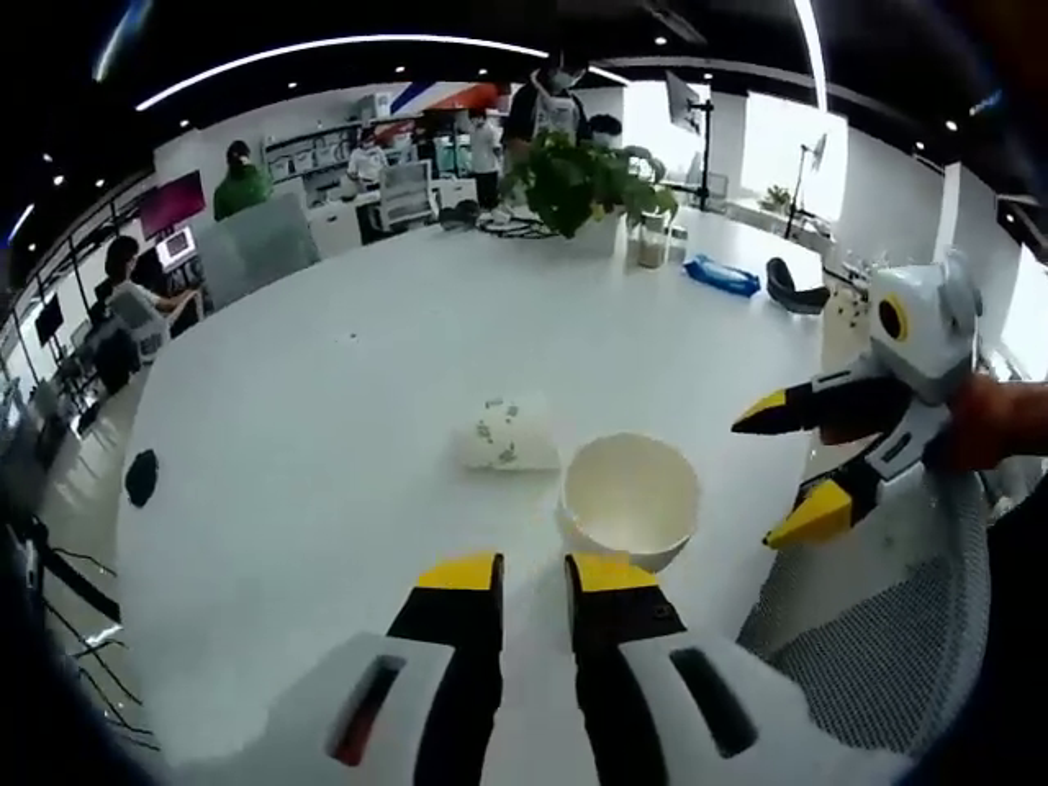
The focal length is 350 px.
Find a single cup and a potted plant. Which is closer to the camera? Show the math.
Single cup: pixel (506, 434), depth ≈ 26.4 cm
Potted plant: pixel (582, 177), depth ≈ 58.8 cm
Comparison: 26.4 < 58.8
Answer: single cup
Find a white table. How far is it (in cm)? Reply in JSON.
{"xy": [328, 393], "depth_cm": 38.2}
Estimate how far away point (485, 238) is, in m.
0.87
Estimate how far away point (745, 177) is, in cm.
342.0
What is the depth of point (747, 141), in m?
3.13
